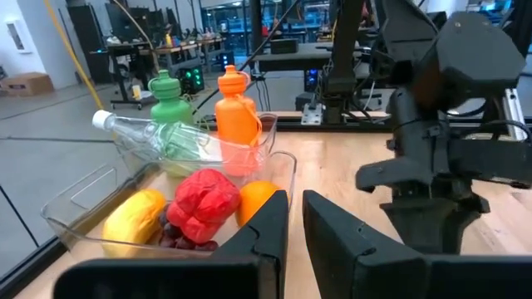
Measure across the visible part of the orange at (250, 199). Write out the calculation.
Actual size ≈ 5.8 cm
Endpoints: (236, 213), (268, 182)
Size in pixels = √((268 - 236)² + (213 - 182)²) = 45 px
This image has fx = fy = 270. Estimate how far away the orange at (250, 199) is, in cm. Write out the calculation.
Distance from the camera = focal length × actual size / size in pixels = 270 × 5.8 / 45 = 34.8 cm
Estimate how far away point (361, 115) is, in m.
0.73
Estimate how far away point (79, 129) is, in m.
3.63
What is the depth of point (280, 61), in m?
1.13
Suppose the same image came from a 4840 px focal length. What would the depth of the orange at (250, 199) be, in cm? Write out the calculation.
Distance from the camera = focal length × actual size / size in pixels = 4840 × 5.8 / 45 = 623.8 cm
